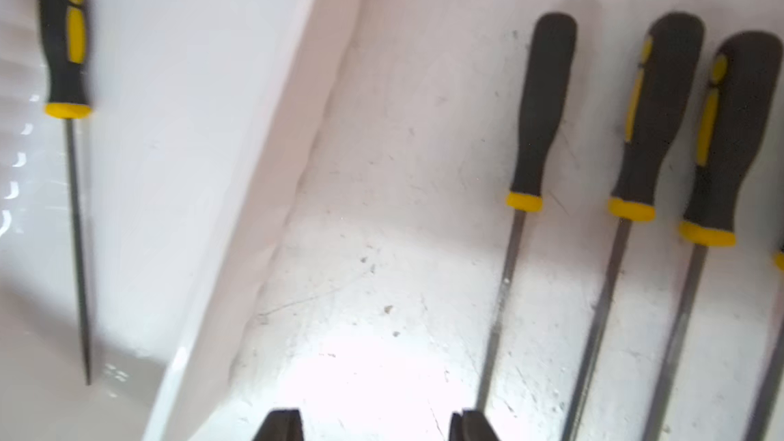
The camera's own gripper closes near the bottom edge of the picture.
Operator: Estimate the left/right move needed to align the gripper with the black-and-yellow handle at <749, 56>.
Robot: right: 10.8 centimetres
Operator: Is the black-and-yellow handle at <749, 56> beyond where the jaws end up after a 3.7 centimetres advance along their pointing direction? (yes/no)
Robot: yes
